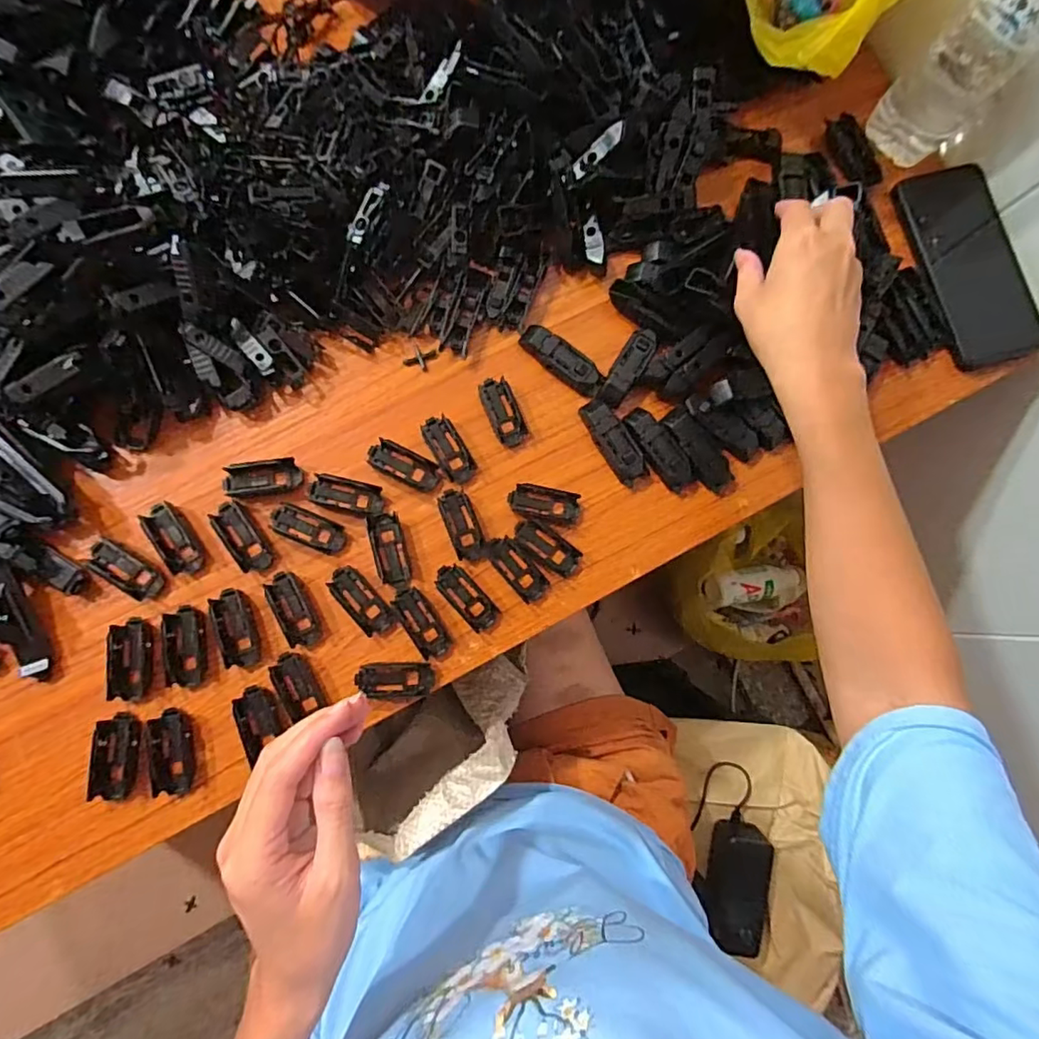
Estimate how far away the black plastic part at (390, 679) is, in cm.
36.7
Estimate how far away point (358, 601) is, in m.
0.36
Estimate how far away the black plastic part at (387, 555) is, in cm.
37.6
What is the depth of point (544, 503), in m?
0.39
